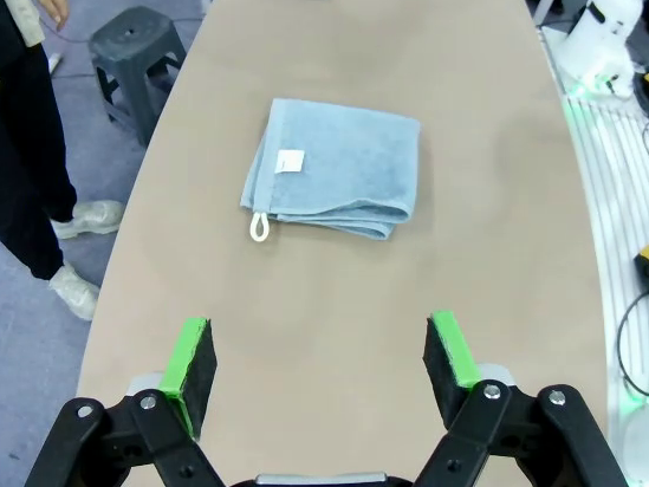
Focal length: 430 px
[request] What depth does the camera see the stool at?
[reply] 124.0 centimeters.
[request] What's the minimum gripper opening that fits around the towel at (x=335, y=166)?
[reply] 19.7 centimeters.
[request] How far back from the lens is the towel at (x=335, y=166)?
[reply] 51.0 centimeters.
